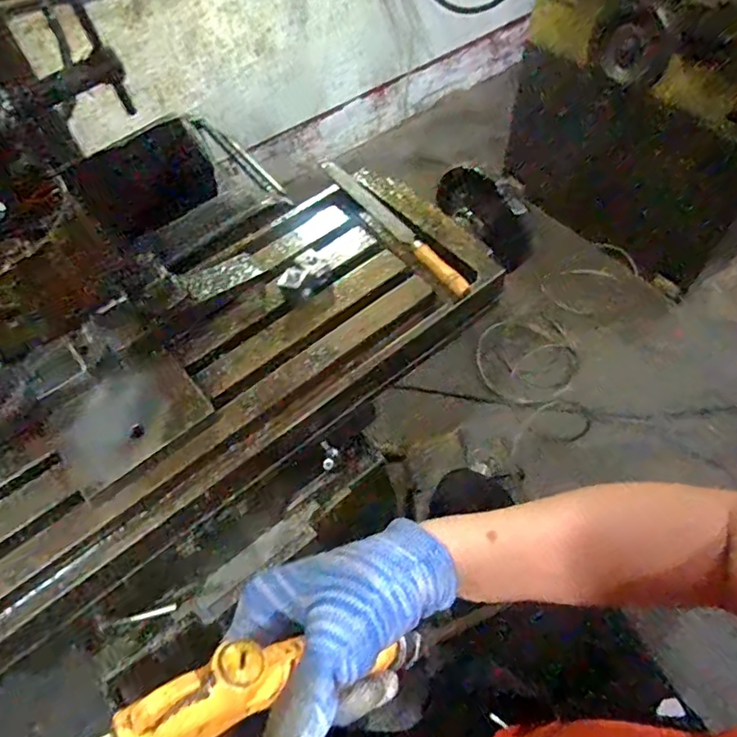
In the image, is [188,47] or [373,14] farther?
[373,14]

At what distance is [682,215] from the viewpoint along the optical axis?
35.77 inches

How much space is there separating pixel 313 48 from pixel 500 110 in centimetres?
94.9

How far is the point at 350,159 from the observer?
6.931ft

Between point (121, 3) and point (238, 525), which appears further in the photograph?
point (121, 3)

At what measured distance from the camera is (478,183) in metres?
0.687

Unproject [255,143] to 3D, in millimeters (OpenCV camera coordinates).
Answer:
(-374, -741, 1792)

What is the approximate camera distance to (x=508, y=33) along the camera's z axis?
2.155 meters

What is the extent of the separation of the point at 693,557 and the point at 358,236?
46.4cm

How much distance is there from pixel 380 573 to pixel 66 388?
0.386 m

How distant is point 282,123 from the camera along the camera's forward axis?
71.91 inches

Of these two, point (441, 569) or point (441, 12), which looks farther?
point (441, 12)

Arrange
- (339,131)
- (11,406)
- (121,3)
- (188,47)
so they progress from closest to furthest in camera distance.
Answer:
(11,406), (121,3), (188,47), (339,131)

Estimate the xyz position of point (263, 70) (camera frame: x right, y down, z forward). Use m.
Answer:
(-0.322, -0.911, 1.664)

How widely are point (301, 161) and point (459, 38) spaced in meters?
0.708

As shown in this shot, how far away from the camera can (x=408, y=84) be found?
6.662ft

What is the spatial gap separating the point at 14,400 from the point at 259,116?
4.967 ft

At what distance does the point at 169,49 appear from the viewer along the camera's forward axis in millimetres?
1455

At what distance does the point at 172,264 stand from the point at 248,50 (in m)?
1.301

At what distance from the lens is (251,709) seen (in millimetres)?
202

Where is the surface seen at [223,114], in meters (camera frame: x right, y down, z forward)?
(-0.440, -0.770, 1.647)

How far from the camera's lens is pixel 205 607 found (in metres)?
0.579

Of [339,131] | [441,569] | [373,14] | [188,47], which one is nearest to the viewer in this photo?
[441,569]
